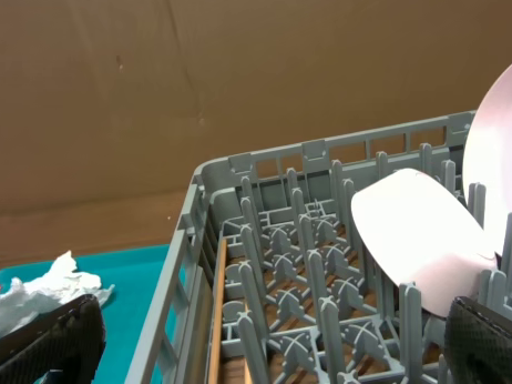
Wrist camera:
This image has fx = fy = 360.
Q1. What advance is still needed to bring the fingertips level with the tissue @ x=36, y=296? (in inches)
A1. Still 8.6 inches.

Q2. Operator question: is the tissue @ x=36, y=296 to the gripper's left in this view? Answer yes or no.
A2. Yes.

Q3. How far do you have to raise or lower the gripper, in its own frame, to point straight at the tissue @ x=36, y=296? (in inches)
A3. It's 7.7 inches down in the gripper's frame.

